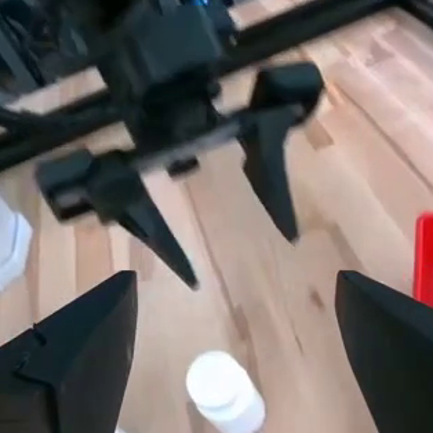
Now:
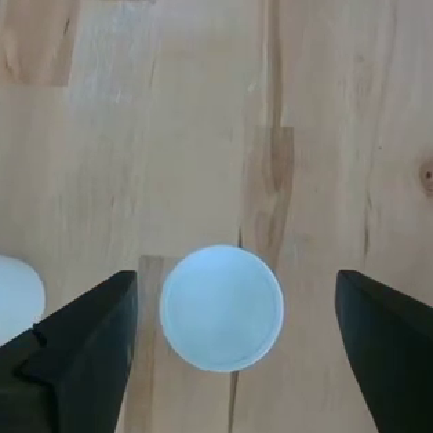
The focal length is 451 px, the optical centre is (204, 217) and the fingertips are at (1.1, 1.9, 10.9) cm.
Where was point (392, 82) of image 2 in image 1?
[279, 262]
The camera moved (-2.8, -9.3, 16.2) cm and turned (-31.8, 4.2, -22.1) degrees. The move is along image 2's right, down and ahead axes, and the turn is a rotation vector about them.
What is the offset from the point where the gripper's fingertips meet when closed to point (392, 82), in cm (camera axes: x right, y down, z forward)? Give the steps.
Match in image 1: (279, 262)
Lens distortion: small
With the camera's turn undone = (279, 262) rotated by (31.8, -4.2, 22.1) degrees = (278, 26)
Disparity in x = 278 - 392 = -114 px
Pixels from centre = 278 - 204 = 74 px
Depth = (focal length * move right - pixels from centre * move ahead) / disparity = (451 * (-2.8) - 74 * 16.2) / (-114) = (-1262.8 - 1198.8) / (-114) = -2461.6 / (-114) = 21.6 cm
Right of the camera = (x - centre x) * depth / focal length = (392 - 204) * 21.6 / 451 = 9.0 cm
Down from the camera = (y - centre y) * depth / focal length = (82 - 217) * 21.6 / 451 = -6.5 cm
From the fingertips = (right, down, depth) - fingertips = (9.0, -6.5, 21.6) - (1.1, 1.9, 10.9) = (7.9, -8.4, 10.7) cm
Between the fingers? no
